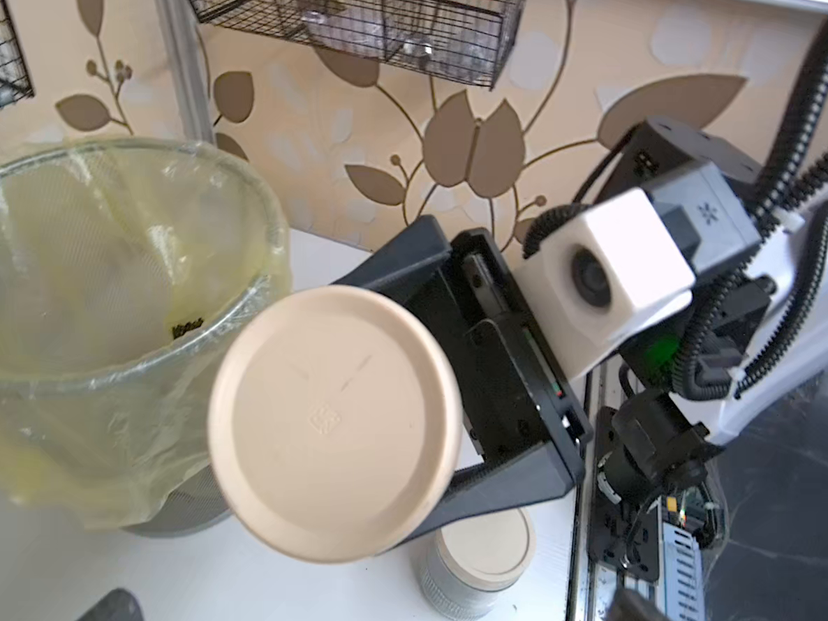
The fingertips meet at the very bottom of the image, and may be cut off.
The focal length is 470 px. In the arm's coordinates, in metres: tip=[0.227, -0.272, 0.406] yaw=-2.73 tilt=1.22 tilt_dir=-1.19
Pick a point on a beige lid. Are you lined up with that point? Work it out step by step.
Beige lid: at (335, 412)
Where the gripper would land, going straight down: below the image
Error right in the image ≈ -0.010 m
Error up in the image ≈ 0.059 m
Image right, in the arm's axes = (cos(yaw), sin(yaw)) = (cos(-2.73), sin(-2.73)) = (-0.916, -0.400)
Image up, in the arm's axes = (-sin(yaw), cos(yaw)) = (0.400, -0.916)
Move = error right * image right + error up * image up = -0.010 * (-0.916, -0.400) + 0.059 * (0.400, -0.916) = (0.033, -0.050) m
New position = tip + move = (0.227, -0.272) + (0.033, -0.050) = (0.260, -0.322) m
Length of the move = sqrt(0.033^2 + (-0.050)^2) = 0.060 m
Lined up (within 0.02 m)? 0.060 >= 0.02, so no
